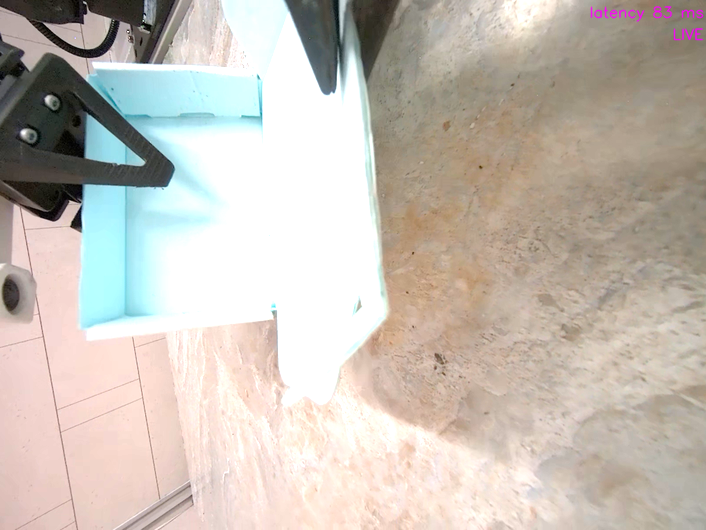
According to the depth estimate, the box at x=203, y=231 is 21.2 centimetres from the camera.
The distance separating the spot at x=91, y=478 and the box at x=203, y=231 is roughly 63.9 centimetres.
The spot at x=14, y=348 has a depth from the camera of 48.3 centimetres.
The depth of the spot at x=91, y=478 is 55.3 centimetres.
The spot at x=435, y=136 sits 14.1 centimetres from the camera.
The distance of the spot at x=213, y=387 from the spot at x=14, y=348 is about 37.1 centimetres.
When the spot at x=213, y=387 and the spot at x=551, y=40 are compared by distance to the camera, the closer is the spot at x=551, y=40.
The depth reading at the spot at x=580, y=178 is 10.7 centimetres.
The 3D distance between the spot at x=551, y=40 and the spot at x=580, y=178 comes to 4.8 centimetres.
